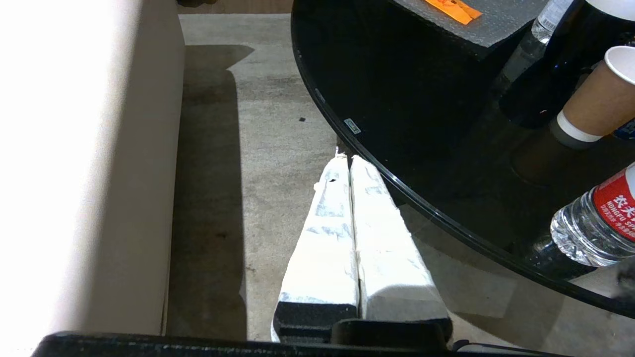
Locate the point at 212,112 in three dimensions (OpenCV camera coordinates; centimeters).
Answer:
(-31.7, -21.9, 96.7)

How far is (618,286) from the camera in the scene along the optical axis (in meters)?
0.31

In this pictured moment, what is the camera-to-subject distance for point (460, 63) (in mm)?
491

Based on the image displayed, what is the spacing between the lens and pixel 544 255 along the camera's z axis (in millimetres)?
322

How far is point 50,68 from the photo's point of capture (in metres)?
0.39

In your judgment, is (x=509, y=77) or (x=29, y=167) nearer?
(x=29, y=167)

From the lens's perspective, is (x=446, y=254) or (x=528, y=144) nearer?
(x=528, y=144)

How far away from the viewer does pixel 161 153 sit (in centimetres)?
54.3

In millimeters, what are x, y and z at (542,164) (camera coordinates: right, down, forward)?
(278, -25, 391)

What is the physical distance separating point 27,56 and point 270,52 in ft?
2.74

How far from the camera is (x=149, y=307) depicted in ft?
1.43

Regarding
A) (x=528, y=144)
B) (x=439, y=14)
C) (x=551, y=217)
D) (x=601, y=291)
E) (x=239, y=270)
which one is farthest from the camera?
(x=239, y=270)

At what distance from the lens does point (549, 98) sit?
0.46 m

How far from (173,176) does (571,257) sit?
607mm

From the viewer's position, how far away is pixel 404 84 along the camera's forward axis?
45.1 centimetres

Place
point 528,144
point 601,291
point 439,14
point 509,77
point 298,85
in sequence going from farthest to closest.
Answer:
point 298,85, point 439,14, point 509,77, point 528,144, point 601,291

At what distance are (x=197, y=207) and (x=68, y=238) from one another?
0.50 m

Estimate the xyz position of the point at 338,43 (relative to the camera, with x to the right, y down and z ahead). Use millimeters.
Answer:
(32, -215, 487)

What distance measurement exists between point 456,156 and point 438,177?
0.04 meters

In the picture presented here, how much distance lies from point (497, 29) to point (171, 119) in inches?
24.19

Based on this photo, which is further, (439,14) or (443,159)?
(439,14)

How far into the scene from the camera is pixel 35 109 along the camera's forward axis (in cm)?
36.0

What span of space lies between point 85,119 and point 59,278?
0.597 ft
